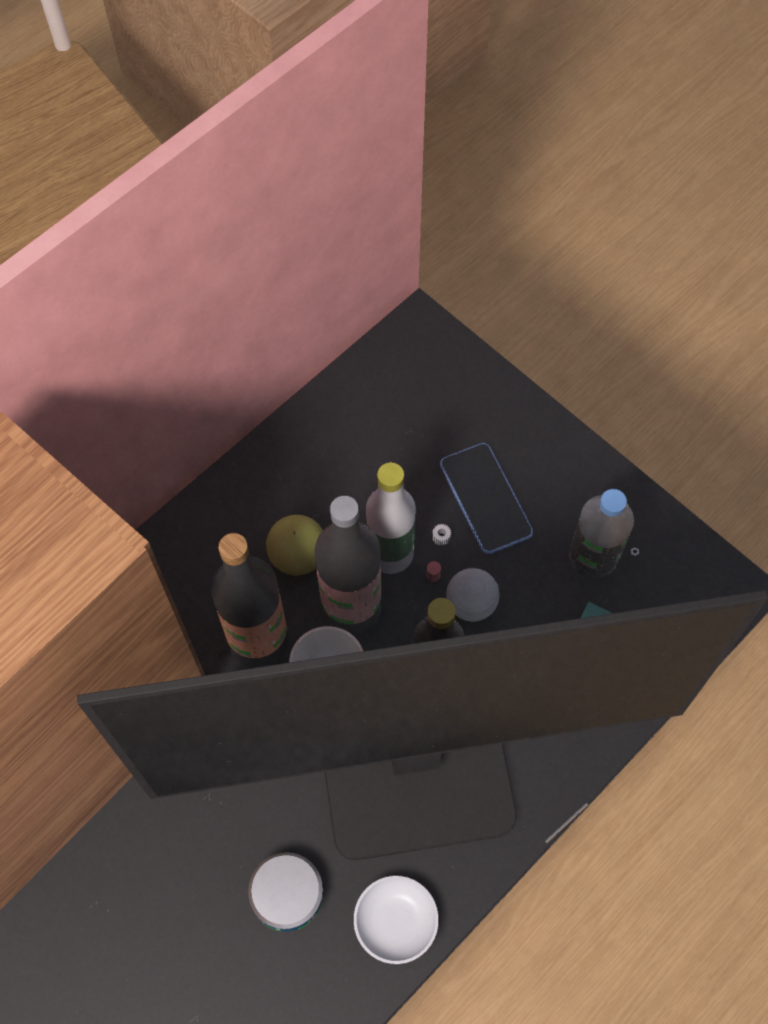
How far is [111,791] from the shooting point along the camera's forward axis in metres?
1.566

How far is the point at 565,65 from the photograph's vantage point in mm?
2882

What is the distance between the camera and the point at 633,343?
2.584 m

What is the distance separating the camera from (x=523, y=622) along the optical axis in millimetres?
1671

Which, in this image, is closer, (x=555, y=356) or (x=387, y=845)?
(x=387, y=845)

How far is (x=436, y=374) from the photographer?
1824mm

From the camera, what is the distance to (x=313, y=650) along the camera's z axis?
1.639m

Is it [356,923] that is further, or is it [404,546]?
[404,546]

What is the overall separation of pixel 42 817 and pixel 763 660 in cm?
136.3

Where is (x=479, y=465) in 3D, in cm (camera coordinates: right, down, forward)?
(12.8, -6.2, 175.5)

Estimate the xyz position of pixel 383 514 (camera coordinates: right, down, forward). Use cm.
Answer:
(-0.1, 0.3, 155.6)

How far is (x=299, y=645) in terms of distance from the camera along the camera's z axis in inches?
62.33

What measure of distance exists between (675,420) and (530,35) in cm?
100.3

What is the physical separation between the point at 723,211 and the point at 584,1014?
160.5 cm

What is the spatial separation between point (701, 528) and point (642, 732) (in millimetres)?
292

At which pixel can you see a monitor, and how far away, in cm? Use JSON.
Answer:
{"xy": [419, 717], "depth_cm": 132.4}

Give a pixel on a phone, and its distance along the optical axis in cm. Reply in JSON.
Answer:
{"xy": [486, 498], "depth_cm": 173.5}

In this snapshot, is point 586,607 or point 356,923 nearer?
point 356,923

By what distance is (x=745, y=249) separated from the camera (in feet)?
8.779
